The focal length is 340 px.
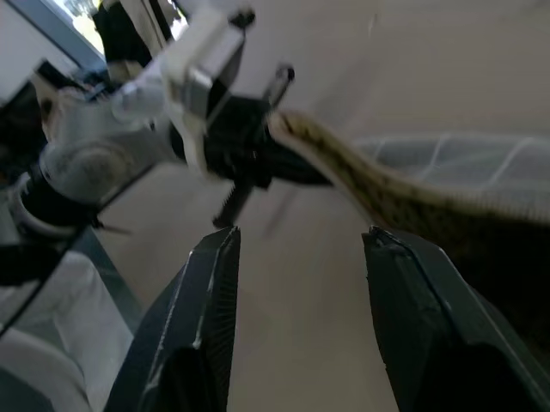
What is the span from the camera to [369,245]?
0.096m

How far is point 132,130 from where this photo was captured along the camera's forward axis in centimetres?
24.9

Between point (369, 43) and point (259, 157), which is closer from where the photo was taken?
point (259, 157)

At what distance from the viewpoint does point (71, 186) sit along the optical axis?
27.3 cm

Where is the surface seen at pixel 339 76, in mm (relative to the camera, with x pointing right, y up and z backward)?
(68, 131, -339)

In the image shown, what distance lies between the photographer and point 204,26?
175 millimetres

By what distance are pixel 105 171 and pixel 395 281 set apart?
0.254 m

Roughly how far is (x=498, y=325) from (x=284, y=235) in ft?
0.688

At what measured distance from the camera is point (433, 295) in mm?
63

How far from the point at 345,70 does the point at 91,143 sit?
0.244 meters

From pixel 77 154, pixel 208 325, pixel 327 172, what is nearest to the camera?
pixel 208 325

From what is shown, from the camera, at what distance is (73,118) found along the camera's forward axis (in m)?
0.258

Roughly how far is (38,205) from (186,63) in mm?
203

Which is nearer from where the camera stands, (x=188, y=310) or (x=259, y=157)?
(x=188, y=310)

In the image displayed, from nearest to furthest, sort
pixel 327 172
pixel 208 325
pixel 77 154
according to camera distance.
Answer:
pixel 208 325 → pixel 327 172 → pixel 77 154

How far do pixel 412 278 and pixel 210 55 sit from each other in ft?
0.507

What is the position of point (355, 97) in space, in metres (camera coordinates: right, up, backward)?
(0.077, 0.100, -0.308)

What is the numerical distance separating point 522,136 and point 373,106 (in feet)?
0.382

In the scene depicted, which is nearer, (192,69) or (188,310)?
(188,310)

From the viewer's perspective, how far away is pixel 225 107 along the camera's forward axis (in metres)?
0.216

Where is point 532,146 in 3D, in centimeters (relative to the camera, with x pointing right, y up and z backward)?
(15.0, 3.5, -19.2)

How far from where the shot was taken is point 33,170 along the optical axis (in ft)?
0.916

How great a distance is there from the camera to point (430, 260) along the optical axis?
7.0cm
